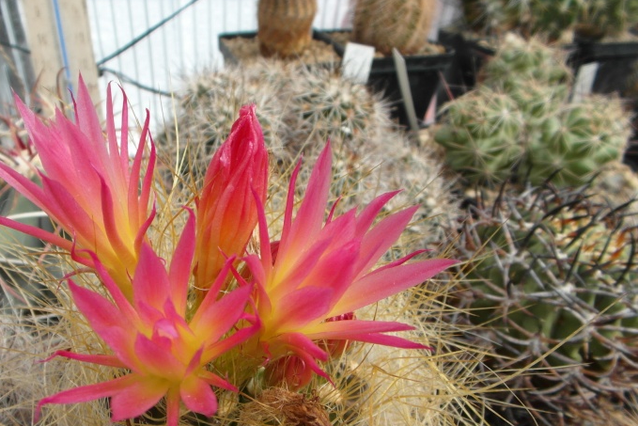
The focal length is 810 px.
the small green cactus @ (x=540, y=129) physical width: 79 millimetres
object width the pink flower @ (x=160, y=339): 42 millimetres
width (the green cactus body @ (x=482, y=135)): 40 millimetres
